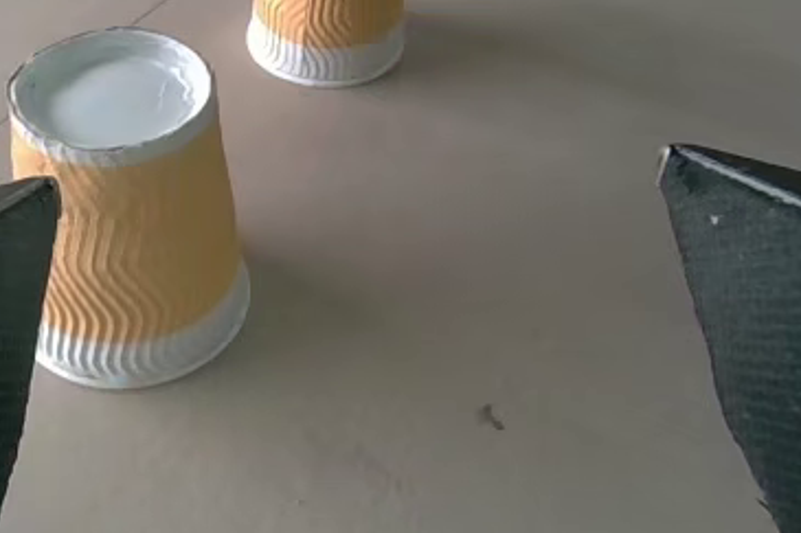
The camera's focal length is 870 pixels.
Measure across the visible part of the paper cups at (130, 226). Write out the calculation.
True size ≈ 10.1 cm
Edges: (104, 29), (152, 383)
Size in the image = √((152 - 104)² + (383 - 29)²) = 357 px
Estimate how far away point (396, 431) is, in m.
0.24
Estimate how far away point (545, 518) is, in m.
0.22
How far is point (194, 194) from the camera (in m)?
0.23
